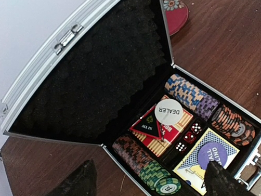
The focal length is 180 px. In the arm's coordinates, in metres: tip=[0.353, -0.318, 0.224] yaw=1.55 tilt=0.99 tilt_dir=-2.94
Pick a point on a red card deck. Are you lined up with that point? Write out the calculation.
Red card deck: pixel (154, 140)
Spot straight below the gripper: (186, 172)
Error right in the picture ~ -0.051 m
Error up in the picture ~ 0.056 m
Picture right, in the arm's axes = (cos(yaw), sin(yaw)) = (cos(1.55), sin(1.55)) = (0.021, 1.000)
Picture up, in the arm's axes = (-sin(yaw), cos(yaw)) = (-1.000, 0.021)
Move = error right * picture right + error up * picture up = -0.051 * (0.021, 1.000) + 0.056 * (-1.000, 0.021) = (-0.057, -0.050) m
Target = tip + move = (0.353, -0.318) + (-0.057, -0.050) = (0.296, -0.368) m
Length of the move = sqrt((-0.057)**2 + (-0.050)**2) = 0.076 m
Lined up (within 0.02 m)? 0.076 >= 0.02, so no
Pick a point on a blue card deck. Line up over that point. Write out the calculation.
Blue card deck: pixel (198, 166)
Spot straight below the gripper: (186, 172)
Error right in the picture ~ 0.020 m
Error up in the picture ~ 0.007 m
Picture right, in the arm's axes = (cos(yaw), sin(yaw)) = (cos(1.55), sin(1.55)) = (0.021, 1.000)
Picture up, in the arm's axes = (-sin(yaw), cos(yaw)) = (-1.000, 0.021)
Move = error right * picture right + error up * picture up = 0.020 * (0.021, 1.000) + 0.007 * (-1.000, 0.021) = (-0.007, 0.020) m
Target = tip + move = (0.353, -0.318) + (-0.007, 0.020) = (0.346, -0.298) m
Length of the move = sqrt((-0.007)**2 + 0.020**2) = 0.021 m
Lined up already (within 0.02 m)? 0.021 >= 0.02, so no
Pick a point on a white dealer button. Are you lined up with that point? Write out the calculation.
White dealer button: pixel (168, 110)
Spot straight below the gripper: (186, 172)
Error right in the picture ~ -0.024 m
Error up in the picture ~ 0.104 m
Picture right, in the arm's axes = (cos(yaw), sin(yaw)) = (cos(1.55), sin(1.55)) = (0.021, 1.000)
Picture up, in the arm's axes = (-sin(yaw), cos(yaw)) = (-1.000, 0.021)
Move = error right * picture right + error up * picture up = -0.024 * (0.021, 1.000) + 0.104 * (-1.000, 0.021) = (-0.105, -0.022) m
Target = tip + move = (0.353, -0.318) + (-0.105, -0.022) = (0.248, -0.340) m
Length of the move = sqrt((-0.105)**2 + (-0.022)**2) = 0.107 m
Lined up (within 0.02 m)? 0.107 >= 0.02, so no
